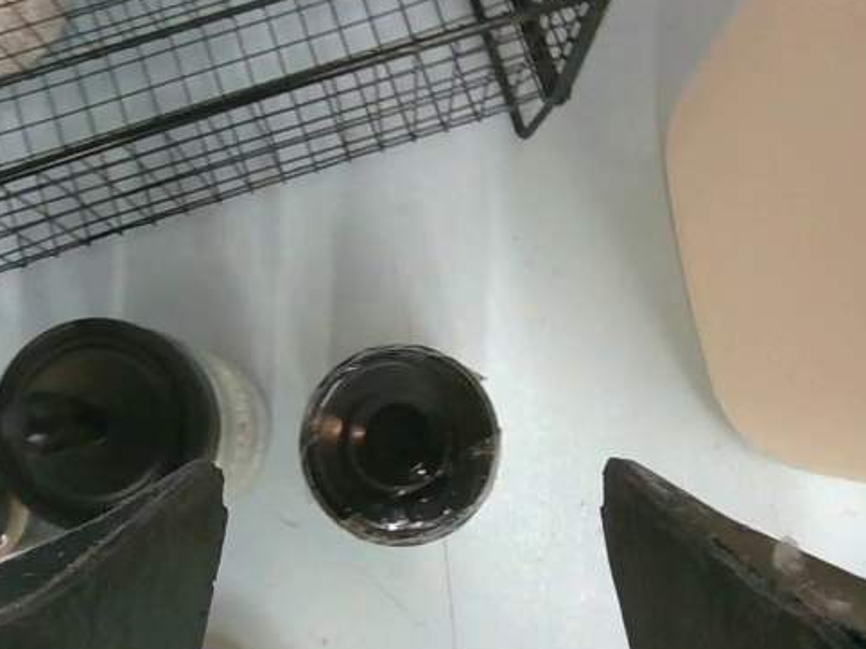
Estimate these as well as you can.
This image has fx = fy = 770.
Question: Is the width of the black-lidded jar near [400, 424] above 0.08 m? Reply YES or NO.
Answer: NO

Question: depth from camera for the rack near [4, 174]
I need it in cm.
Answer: approximately 21.6 cm

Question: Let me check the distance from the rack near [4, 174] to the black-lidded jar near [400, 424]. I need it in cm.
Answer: approximately 13.2 cm

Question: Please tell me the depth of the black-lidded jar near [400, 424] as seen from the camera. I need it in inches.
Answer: approximately 8.5 in

